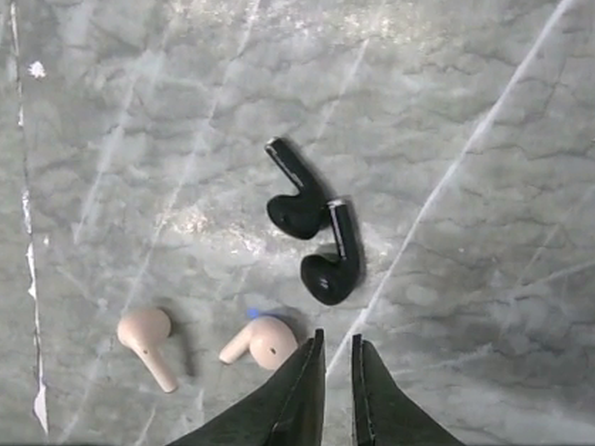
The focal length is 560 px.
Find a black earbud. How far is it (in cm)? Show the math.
Position in the image: (300, 215)
Edge pixels: (295, 148), (299, 238)
Size in pixels = √((299 - 295)² + (238 - 148)²) = 90 px
Real size ≈ 2.9 cm
Distance from the camera = focal length × real size / size in pixels = 560 × 2.9 / 90 = 18.0 cm
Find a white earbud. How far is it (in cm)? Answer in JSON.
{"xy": [142, 330], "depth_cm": 19.4}
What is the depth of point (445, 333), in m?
0.176
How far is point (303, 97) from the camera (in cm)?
16.6
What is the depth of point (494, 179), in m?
0.158
